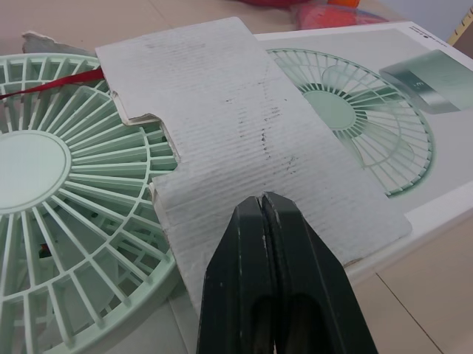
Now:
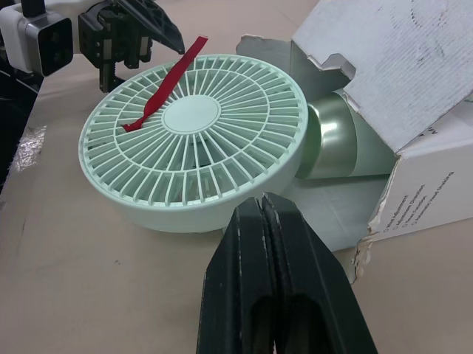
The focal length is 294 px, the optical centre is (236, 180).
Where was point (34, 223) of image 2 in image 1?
out of view
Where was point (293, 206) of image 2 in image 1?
on the gripper
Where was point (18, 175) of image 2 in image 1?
out of view
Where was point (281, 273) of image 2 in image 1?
on the gripper
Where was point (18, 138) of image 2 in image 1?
out of view
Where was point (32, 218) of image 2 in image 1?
out of view
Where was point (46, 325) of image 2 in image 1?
out of view
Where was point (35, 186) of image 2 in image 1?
out of view
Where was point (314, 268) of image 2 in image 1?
on the gripper
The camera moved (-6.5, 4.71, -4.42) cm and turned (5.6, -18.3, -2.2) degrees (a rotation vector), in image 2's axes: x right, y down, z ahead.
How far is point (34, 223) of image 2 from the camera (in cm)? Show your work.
Match in image 1: out of view, so can't triangulate
Estimated depth ≈ 21.6 cm
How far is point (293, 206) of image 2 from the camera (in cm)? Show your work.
Match in image 1: it moves with the camera, so can't triangulate
Estimated depth ≈ 8.0 cm
